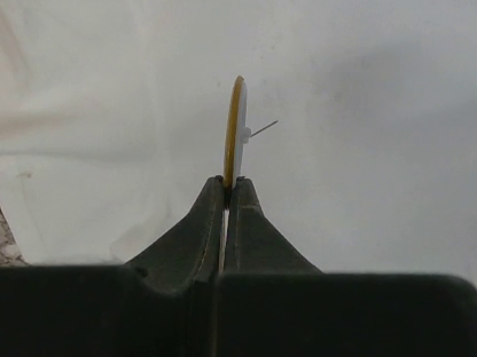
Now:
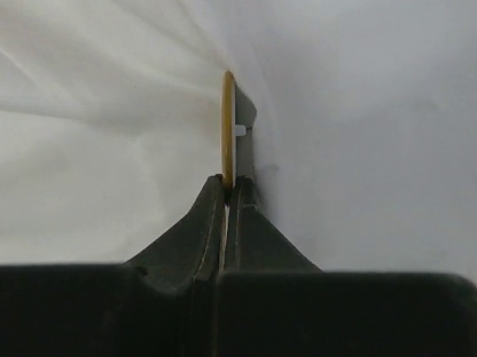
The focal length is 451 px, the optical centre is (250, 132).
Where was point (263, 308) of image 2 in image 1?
on the gripper
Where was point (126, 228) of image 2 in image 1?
[273, 173]
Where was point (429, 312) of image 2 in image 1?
on the gripper
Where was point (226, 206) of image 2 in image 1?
on the gripper
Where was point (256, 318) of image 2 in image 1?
on the gripper
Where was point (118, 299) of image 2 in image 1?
on the gripper
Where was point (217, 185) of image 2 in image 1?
on the gripper
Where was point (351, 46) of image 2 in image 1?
out of view
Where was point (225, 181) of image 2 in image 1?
on the gripper
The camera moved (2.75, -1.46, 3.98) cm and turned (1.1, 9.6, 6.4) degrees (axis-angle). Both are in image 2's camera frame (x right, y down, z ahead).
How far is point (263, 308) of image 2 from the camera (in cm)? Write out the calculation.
Same point in image 1: it moves with the camera, so can't triangulate
Estimated depth ≈ 3.2 cm
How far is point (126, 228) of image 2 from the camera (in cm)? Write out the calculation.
Same point in image 1: (273, 173)
Lens distortion: small
Without the rotation = (273, 173) rotated by (-1.1, -9.6, -6.4) degrees = (202, 183)
Shift in x = 202 - 126 = 76 px
Pixels from centre = 202 - 250 = -48 px
Depth = (focal length · move right - pixels from centre · move ahead) / shift = (451 · 2.75 - (-48) · 3.98) / 76 = (1240.25 - (-191.04)) / 76 = 1431.29 / 76 = 18.8 cm
